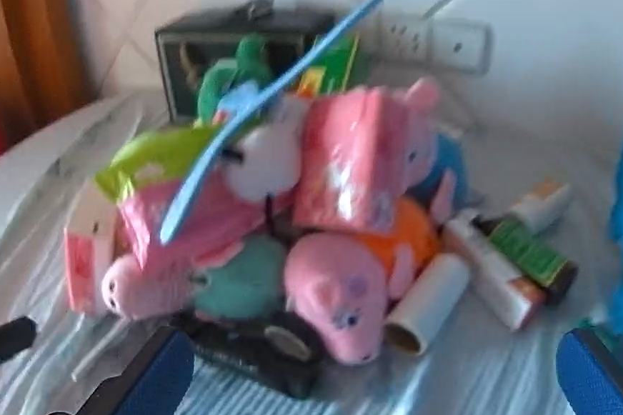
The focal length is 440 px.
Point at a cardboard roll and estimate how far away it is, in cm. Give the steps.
Pixel: (431, 303)
Edges: (397, 346), (460, 258)
Apparent size = sqrt((460 - 397)^2 + (346 - 258)^2) = 108 px
Actual size: about 10.3 cm
Distance = focal length * actual size / apparent size = 440 * 10.3 / 108 = 42.0 cm
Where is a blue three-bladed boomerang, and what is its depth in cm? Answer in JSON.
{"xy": [271, 92], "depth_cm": 35.4}
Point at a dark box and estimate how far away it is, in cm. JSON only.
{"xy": [185, 64], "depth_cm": 60.5}
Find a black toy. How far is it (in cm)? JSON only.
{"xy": [263, 350], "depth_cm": 34.8}
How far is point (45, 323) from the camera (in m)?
0.368
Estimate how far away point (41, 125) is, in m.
0.789
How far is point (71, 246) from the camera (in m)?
0.329
